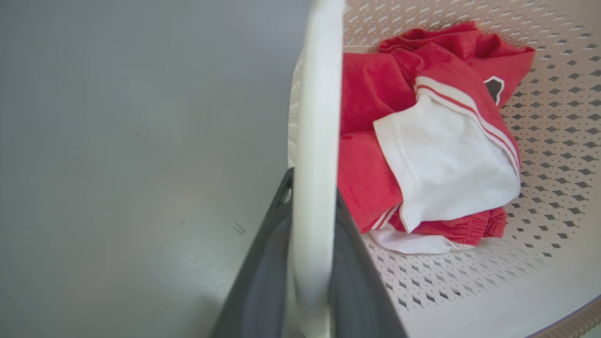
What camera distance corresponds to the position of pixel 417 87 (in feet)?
0.49

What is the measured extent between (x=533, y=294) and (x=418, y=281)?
7.5 centimetres

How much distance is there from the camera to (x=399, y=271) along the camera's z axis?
173 mm

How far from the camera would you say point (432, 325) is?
0.13 metres

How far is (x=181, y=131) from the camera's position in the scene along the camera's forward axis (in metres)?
0.20

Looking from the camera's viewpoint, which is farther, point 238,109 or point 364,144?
point 238,109

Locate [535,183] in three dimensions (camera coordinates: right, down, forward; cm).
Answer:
(22.9, 2.3, 21.1)

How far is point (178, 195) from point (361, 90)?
177 mm

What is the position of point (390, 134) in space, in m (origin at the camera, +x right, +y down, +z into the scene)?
(0.060, -0.017, 0.150)

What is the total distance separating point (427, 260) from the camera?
182 mm

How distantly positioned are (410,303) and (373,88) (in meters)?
0.15

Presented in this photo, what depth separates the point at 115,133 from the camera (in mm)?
195

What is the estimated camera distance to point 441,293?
0.15m

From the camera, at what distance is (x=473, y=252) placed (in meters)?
0.19

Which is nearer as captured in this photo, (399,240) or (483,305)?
(483,305)

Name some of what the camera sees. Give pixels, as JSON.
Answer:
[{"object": "laundry basket", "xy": [554, 70]}]

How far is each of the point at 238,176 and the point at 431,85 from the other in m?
0.17
